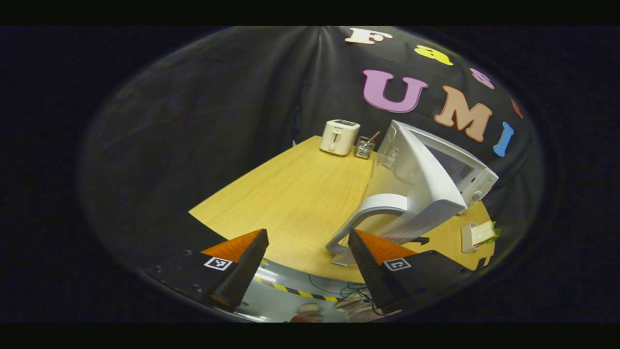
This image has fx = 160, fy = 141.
toaster (x, y): (339, 137)
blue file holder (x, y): can't see any blue file holder
direct distance point (426, 136)–the utensil holder at pixel (363, 147): 14.3 in
